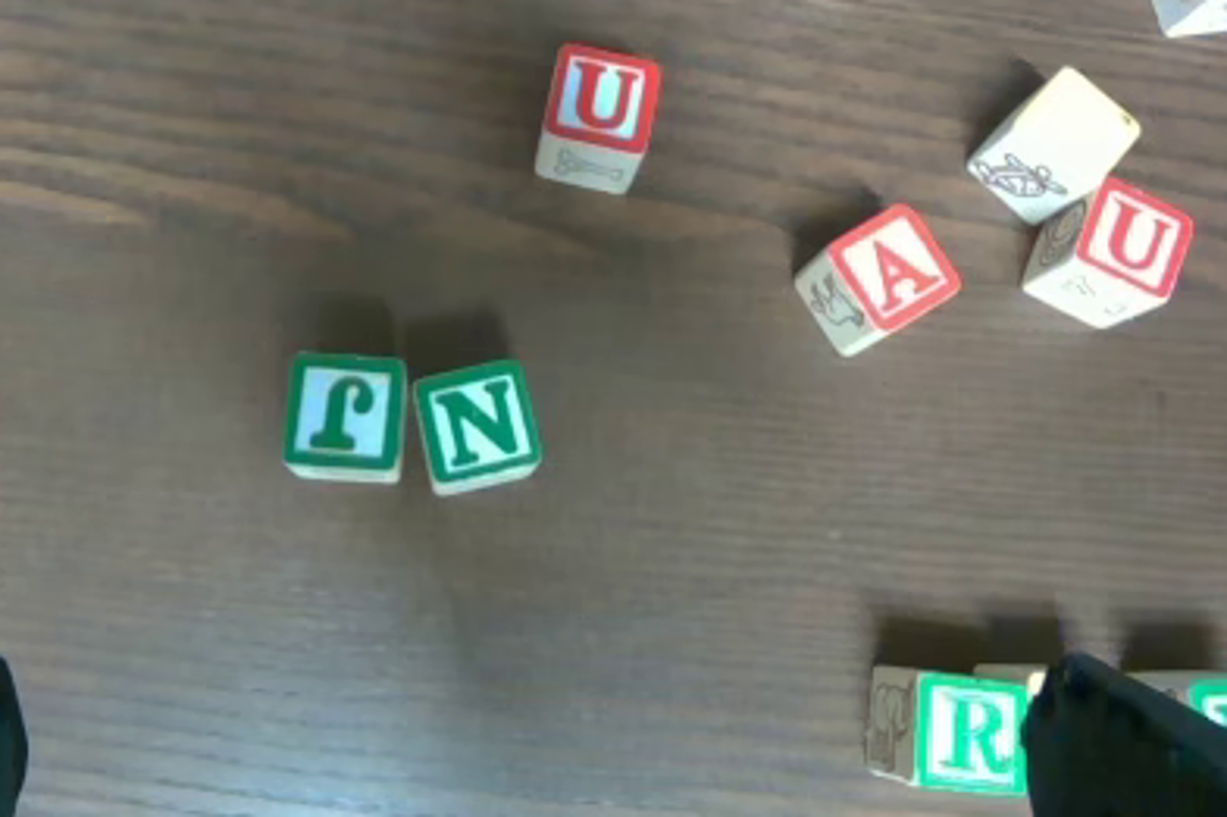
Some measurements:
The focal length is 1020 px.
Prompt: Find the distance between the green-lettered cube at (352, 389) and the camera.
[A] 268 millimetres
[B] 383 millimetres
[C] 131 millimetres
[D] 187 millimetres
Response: A

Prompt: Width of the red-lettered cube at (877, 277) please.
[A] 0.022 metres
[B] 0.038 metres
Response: B

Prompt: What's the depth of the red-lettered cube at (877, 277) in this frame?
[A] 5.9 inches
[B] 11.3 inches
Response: B

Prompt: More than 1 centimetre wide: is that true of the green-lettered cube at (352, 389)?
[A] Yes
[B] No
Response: A

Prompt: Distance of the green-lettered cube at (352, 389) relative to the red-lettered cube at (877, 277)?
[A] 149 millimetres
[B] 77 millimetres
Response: A

